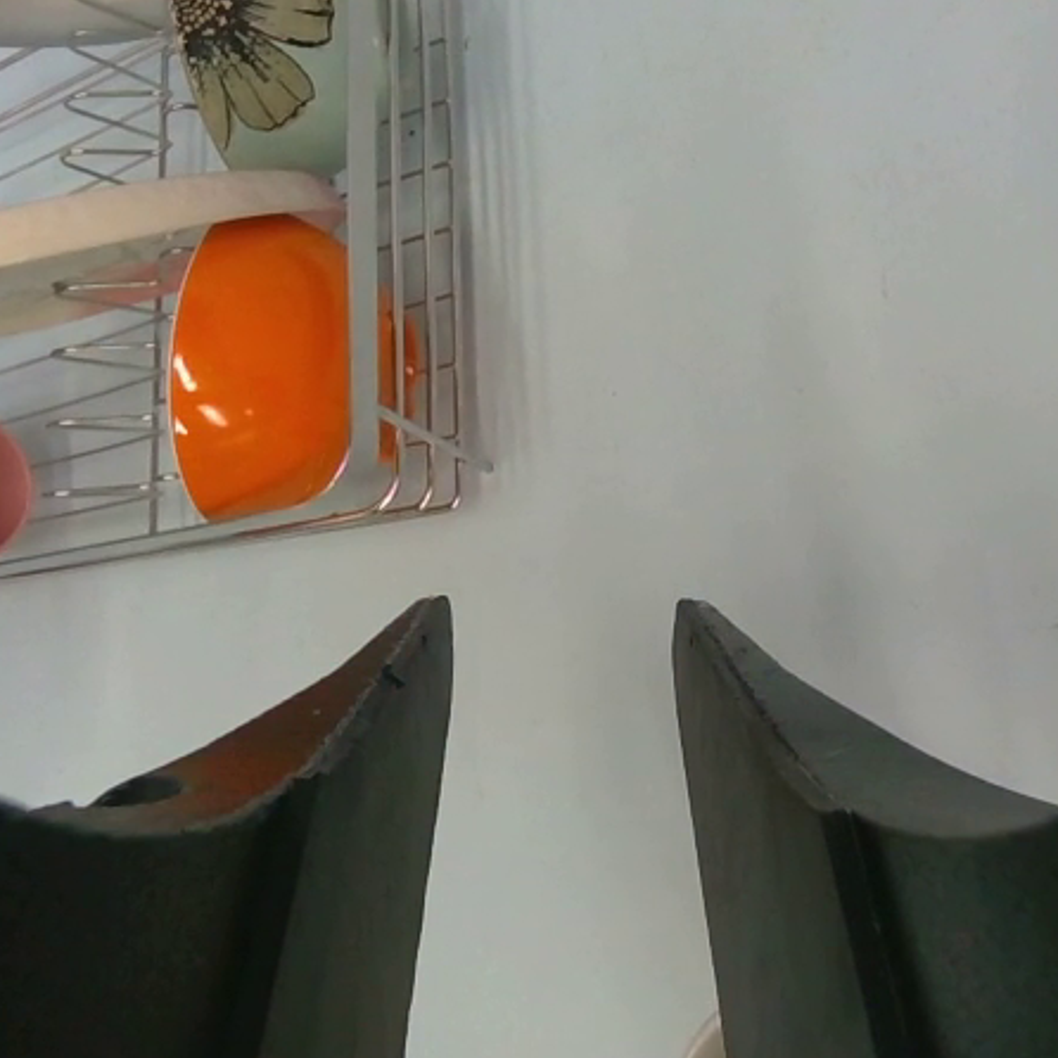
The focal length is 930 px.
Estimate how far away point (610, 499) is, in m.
0.345
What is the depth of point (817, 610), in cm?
30.7
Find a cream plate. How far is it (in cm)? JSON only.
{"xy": [13, 273], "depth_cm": 23.9}
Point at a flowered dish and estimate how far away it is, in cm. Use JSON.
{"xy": [273, 36], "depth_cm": 29.5}
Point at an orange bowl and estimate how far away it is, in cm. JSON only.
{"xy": [262, 368], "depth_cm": 26.1}
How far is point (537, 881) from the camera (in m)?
0.340
